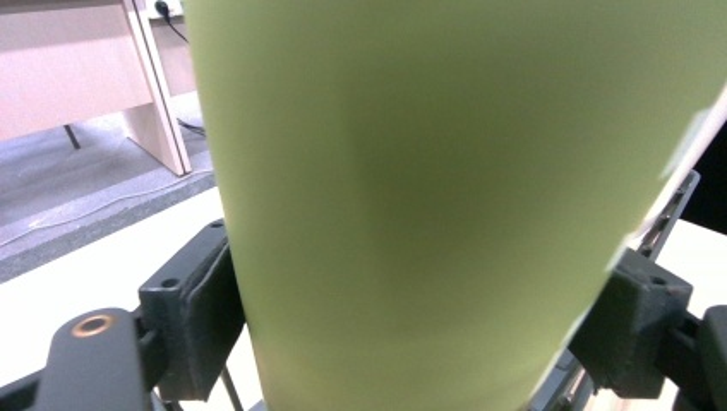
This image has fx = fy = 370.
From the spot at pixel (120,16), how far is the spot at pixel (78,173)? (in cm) 76.4 cm
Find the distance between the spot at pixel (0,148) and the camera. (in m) Approximately 1.772 m.
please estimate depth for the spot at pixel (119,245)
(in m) Close to 0.287 m.
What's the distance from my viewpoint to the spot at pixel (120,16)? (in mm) Estimated at 1196 mm.
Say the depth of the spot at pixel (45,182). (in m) 1.542 m or so.
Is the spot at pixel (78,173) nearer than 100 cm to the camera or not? nope
